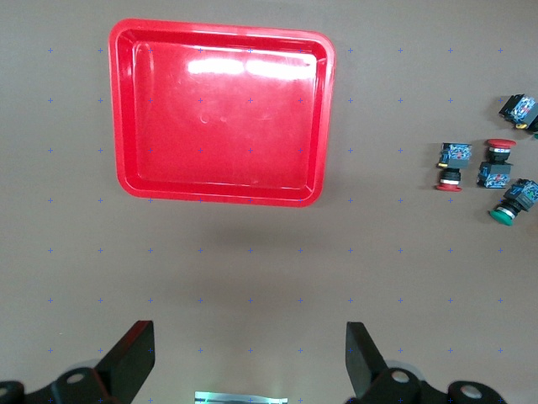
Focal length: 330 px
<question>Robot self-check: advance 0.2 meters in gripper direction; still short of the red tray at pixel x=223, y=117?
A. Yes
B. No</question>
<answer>A</answer>
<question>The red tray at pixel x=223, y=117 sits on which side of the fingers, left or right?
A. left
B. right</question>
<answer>A</answer>
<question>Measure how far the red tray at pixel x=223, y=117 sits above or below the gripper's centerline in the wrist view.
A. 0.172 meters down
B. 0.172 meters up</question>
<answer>B</answer>
